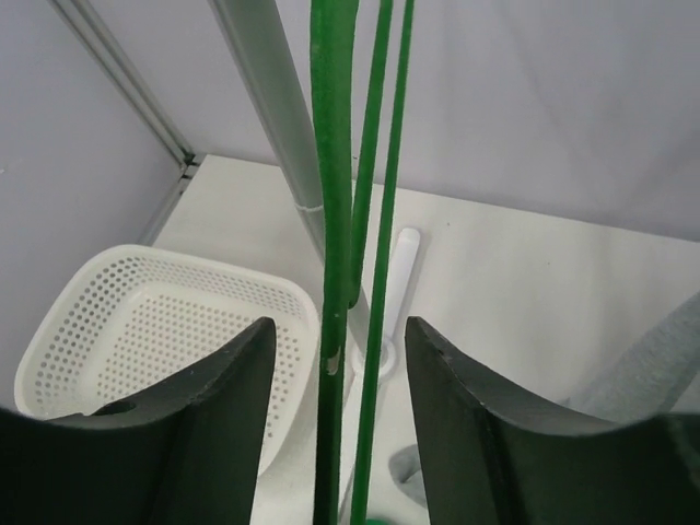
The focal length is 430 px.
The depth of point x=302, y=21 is 464 millimeters.
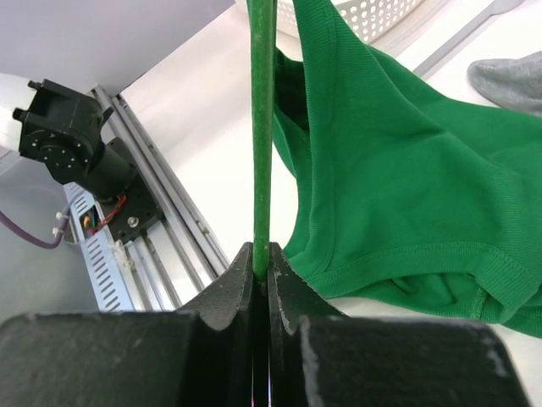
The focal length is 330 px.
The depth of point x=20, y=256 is 476 millimeters.
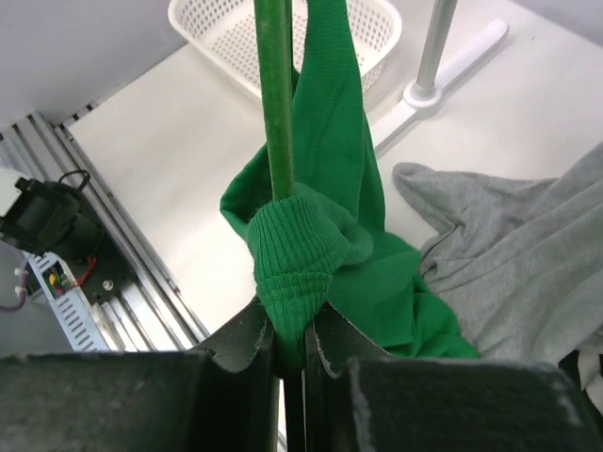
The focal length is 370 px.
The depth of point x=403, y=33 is 617 millimeters.
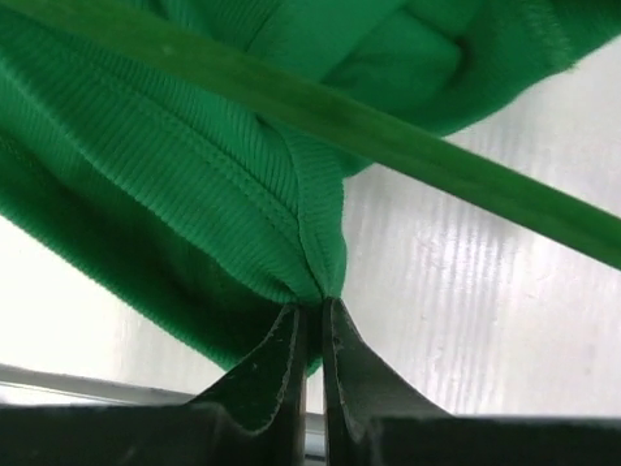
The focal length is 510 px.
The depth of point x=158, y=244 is 155 millimeters.
